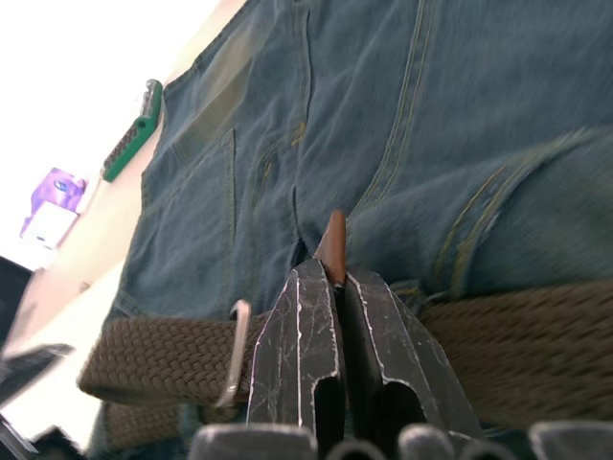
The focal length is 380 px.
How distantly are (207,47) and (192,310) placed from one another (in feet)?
1.135

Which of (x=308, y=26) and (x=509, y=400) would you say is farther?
(x=308, y=26)

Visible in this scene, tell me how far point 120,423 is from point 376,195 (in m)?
0.150

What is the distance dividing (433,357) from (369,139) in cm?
13.4

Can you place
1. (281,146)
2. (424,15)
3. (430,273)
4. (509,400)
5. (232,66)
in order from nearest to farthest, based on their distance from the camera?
(509,400) < (430,273) < (424,15) < (281,146) < (232,66)

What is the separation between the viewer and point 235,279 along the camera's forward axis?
21.6 centimetres

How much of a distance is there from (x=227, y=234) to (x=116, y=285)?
202 millimetres

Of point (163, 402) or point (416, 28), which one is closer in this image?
point (163, 402)

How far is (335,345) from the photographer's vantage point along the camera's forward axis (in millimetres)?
63

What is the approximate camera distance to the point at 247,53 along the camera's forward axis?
0.345 metres

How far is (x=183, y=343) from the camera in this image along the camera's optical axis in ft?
0.424

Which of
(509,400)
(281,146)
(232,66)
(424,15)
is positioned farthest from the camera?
(232,66)

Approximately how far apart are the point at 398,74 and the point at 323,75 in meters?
0.061

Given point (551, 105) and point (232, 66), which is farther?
point (232, 66)

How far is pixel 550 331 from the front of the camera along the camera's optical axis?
0.081m

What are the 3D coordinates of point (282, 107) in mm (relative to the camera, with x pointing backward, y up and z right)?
(-253, 80, -15)

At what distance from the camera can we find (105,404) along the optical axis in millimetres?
170

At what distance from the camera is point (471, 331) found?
0.089 m

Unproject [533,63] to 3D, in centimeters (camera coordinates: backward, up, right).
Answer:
(-13.7, 6.0, 8.5)

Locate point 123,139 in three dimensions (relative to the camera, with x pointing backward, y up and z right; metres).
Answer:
(-0.543, 0.126, -0.265)

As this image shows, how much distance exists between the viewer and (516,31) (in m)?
0.148

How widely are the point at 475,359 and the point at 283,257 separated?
0.114m

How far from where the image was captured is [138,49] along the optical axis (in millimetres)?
785
